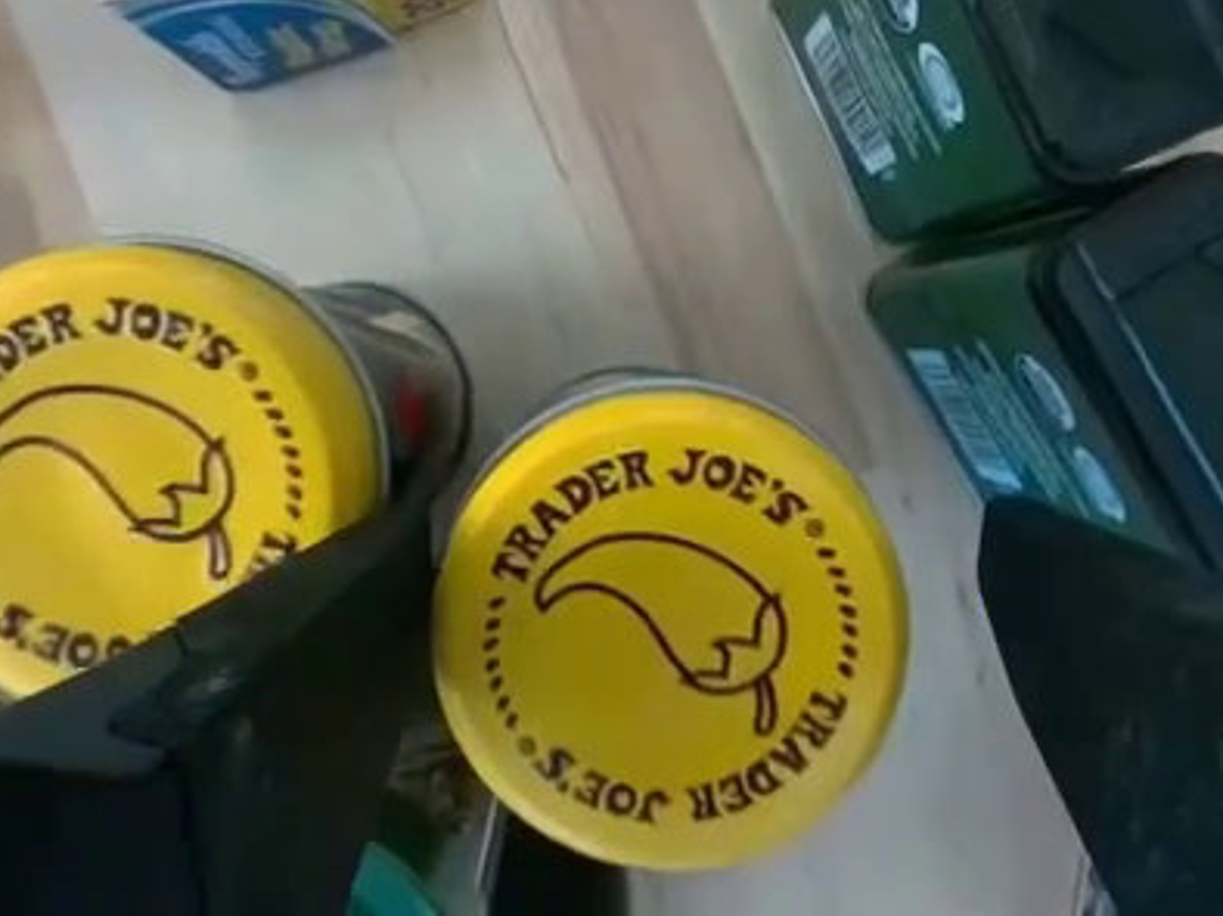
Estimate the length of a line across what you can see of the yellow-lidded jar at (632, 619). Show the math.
Actual span ≈ 4.7 cm
Edge pixels: (435, 591), (905, 658)
Span in pixels = √((905 − 435)² + (658 − 591)²) = 475 px
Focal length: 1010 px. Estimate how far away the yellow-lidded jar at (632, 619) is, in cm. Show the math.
Distance from the camera = focal length × actual span / span in pixels = 1010 × 4.7 / 475 = 10.0 cm
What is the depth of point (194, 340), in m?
0.100
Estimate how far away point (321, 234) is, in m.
0.205
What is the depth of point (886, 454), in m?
0.209
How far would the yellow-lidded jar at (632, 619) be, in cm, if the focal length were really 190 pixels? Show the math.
Distance from the camera = focal length × actual span / span in pixels = 190 × 4.7 / 475 = 1.9 cm
